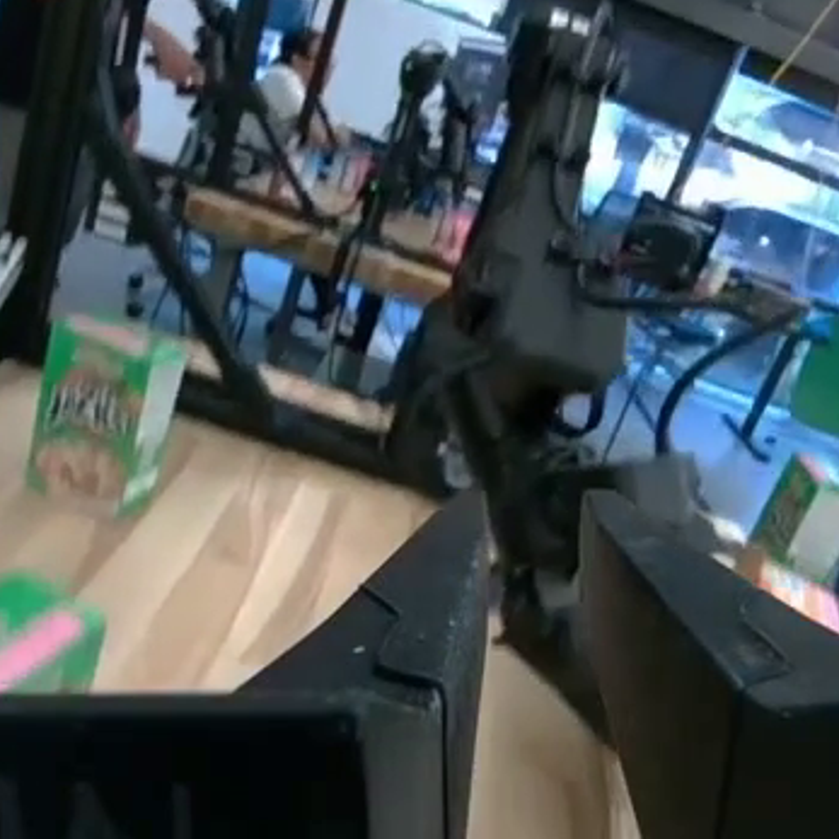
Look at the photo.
Let me know the length of the green box at column 112, row 375. [centimeters]
Answer:
12.6 centimetres.
How far is the green box at column 112, row 375 from me, looking through this camera, in centimeters?
Answer:
50.0 centimetres.
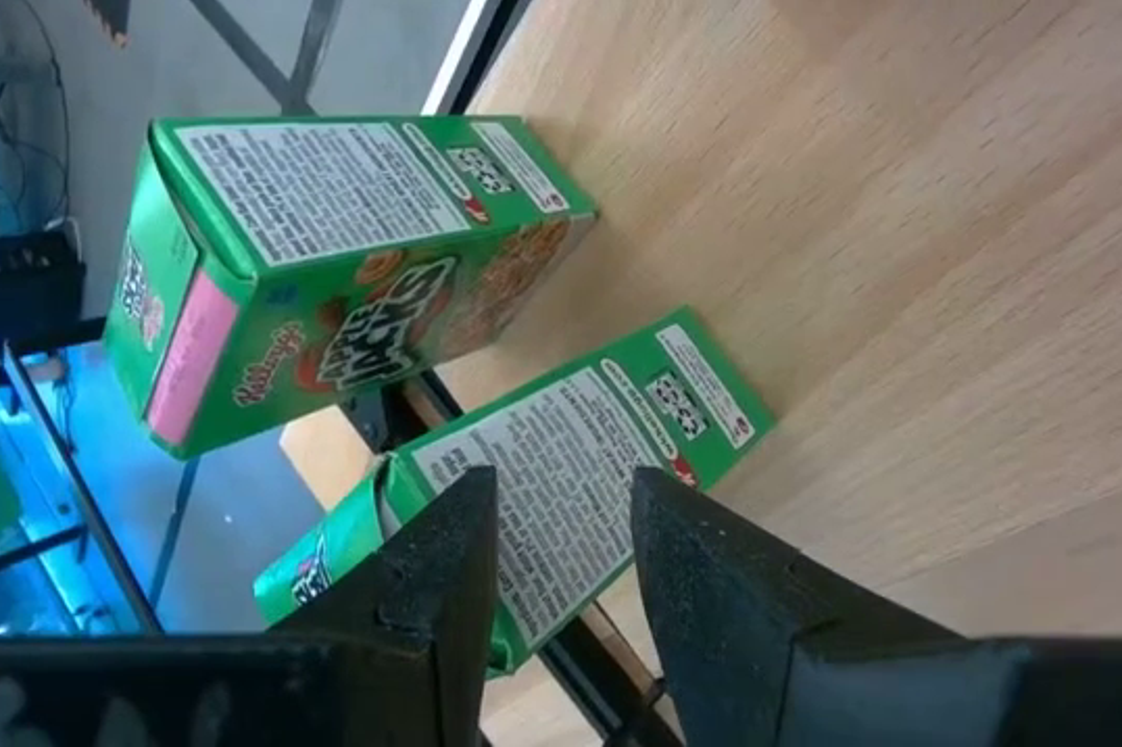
How far is the green box at column 343, row 247 from me, looking through this camera, in centimeters?
Answer:
13.6 centimetres.
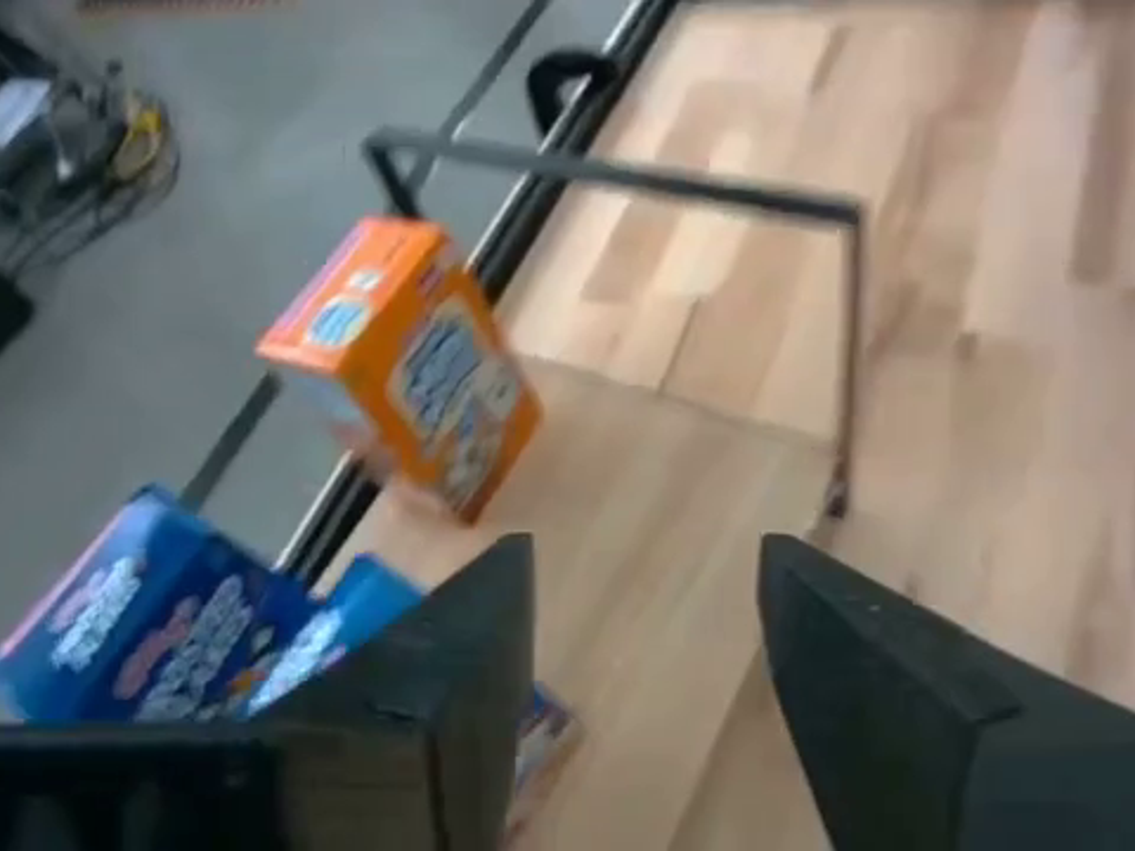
How far is the blue box at column 150, row 641 from me, looking through this camera, in centimeters?
Answer:
22.7 centimetres.
